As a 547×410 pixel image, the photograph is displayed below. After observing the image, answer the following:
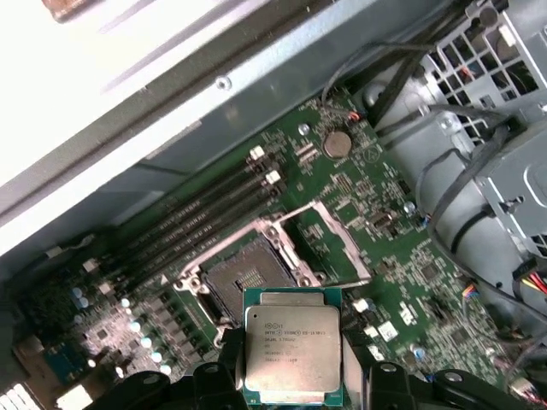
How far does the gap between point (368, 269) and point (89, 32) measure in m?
0.295

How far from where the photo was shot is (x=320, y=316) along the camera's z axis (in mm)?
145

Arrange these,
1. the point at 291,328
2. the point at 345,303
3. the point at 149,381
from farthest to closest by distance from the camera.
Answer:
the point at 345,303 > the point at 291,328 > the point at 149,381

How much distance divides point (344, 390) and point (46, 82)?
0.312 m

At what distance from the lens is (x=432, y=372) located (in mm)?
269

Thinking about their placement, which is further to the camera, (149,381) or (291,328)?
(291,328)

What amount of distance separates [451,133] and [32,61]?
34.5 centimetres

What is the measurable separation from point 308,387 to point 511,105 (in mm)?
203

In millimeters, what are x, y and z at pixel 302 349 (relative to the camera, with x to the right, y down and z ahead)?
(12, 59, 142)

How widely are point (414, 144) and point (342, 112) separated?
0.225 ft

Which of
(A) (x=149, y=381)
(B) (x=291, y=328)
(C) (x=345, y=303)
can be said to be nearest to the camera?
(A) (x=149, y=381)

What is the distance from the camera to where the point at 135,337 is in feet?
0.874

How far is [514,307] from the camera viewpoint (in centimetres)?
27.5

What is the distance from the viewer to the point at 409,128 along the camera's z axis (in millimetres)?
273

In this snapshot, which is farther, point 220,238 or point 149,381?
point 220,238

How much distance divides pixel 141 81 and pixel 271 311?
0.223 meters

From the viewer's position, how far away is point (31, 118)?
0.275 metres

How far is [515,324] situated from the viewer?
27.3 cm

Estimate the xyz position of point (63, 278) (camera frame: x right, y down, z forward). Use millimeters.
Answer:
(-165, 54, 263)

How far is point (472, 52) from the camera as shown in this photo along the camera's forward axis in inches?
8.31

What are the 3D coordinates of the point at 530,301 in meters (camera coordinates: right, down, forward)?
(0.191, 0.069, 0.249)

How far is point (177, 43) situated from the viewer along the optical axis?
27.3 centimetres

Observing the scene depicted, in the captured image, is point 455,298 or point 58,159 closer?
point 58,159
